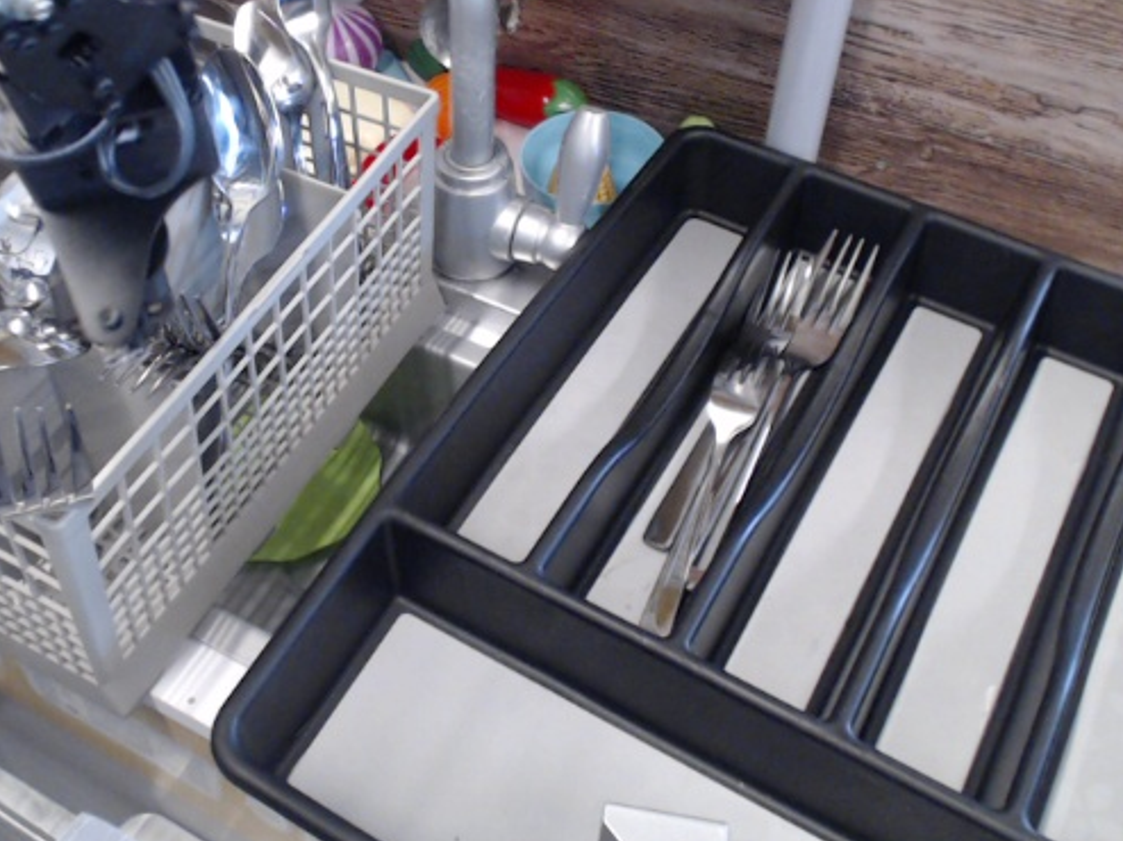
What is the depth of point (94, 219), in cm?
34.3
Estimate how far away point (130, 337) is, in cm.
33.8
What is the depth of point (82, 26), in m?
0.259
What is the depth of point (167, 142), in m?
0.325
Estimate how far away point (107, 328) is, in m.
0.337
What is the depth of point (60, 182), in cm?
33.0
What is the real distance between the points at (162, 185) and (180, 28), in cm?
6.3
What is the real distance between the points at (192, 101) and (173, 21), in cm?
2.6
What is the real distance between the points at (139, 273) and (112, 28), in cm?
8.6
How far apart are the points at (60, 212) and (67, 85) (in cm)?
7.8
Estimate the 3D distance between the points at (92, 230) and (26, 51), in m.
0.098
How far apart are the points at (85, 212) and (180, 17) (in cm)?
7.5
